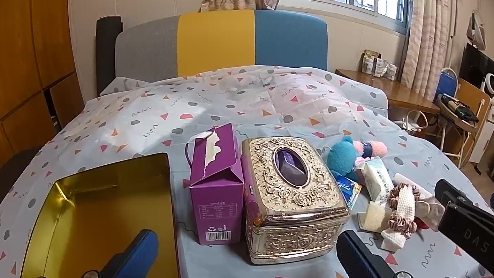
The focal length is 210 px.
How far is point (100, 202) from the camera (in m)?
0.347
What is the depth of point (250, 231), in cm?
24.1
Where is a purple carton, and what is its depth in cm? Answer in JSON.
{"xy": [216, 171], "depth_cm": 21.8}
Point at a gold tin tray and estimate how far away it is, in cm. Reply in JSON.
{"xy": [92, 212], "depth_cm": 32.6}
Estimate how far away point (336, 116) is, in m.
0.574
